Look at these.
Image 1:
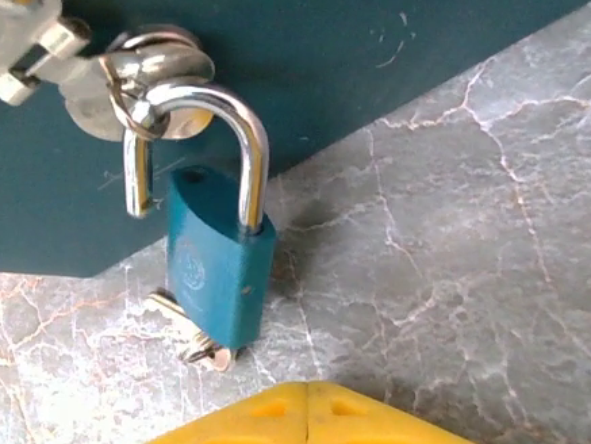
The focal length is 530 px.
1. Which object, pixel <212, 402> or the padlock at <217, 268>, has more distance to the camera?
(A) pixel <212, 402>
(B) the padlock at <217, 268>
(A)
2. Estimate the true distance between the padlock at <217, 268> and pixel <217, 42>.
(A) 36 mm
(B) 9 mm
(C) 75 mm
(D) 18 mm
(A)
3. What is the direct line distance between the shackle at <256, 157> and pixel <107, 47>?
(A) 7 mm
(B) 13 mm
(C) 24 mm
(C)
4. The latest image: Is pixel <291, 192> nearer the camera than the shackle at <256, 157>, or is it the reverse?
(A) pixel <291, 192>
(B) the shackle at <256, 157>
(B)
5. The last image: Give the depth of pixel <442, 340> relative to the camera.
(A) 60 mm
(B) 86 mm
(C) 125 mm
(B)
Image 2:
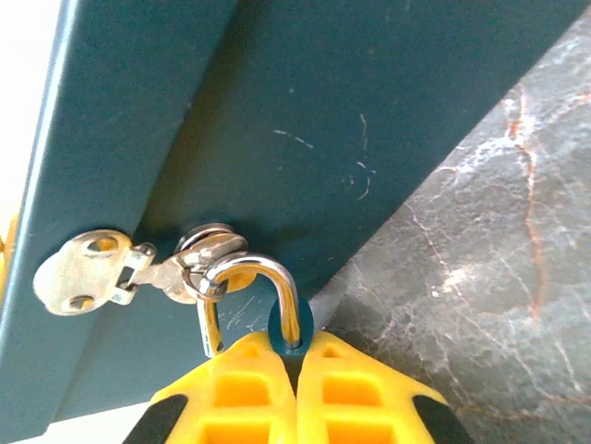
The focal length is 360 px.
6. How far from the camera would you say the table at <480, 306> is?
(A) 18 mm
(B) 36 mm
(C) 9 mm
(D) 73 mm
(D)
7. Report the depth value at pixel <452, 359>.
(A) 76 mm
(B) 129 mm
(A)
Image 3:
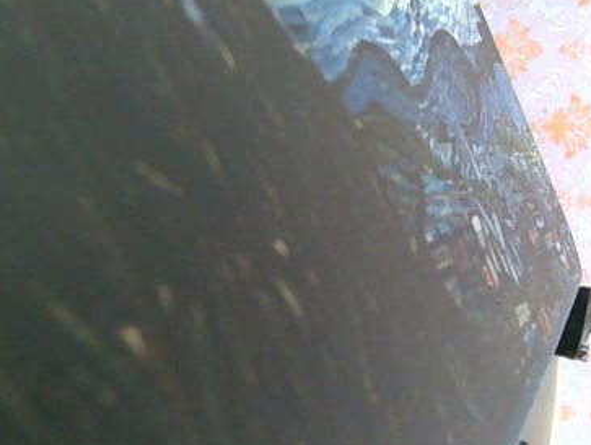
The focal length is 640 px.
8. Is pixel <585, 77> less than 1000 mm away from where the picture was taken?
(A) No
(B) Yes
(B)
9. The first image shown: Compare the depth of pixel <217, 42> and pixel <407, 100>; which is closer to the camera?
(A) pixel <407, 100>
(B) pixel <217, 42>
(B)
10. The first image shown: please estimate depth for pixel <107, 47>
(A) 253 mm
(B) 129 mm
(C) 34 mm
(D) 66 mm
(D)
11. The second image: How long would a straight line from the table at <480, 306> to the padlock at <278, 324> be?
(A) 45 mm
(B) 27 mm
(A)
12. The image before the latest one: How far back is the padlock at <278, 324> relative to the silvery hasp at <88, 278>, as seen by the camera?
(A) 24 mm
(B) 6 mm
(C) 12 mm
(A)
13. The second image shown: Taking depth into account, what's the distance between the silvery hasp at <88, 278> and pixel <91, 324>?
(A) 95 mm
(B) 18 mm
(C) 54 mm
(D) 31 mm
(B)
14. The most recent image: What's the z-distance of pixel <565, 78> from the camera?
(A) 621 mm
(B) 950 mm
(A)
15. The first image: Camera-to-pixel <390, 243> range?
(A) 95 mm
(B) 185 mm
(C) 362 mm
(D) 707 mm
(A)
